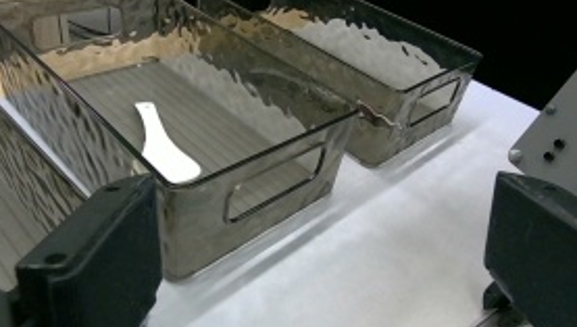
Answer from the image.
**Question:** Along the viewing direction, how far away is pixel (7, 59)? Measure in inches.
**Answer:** 13.2 in

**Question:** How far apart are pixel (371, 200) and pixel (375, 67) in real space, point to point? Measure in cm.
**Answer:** 22.2 cm

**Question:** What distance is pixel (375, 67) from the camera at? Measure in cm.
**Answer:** 52.2 cm

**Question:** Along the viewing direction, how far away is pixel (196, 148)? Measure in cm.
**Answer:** 36.5 cm

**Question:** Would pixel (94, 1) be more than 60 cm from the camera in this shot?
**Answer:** no

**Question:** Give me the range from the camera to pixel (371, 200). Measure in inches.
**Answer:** 13.9 in

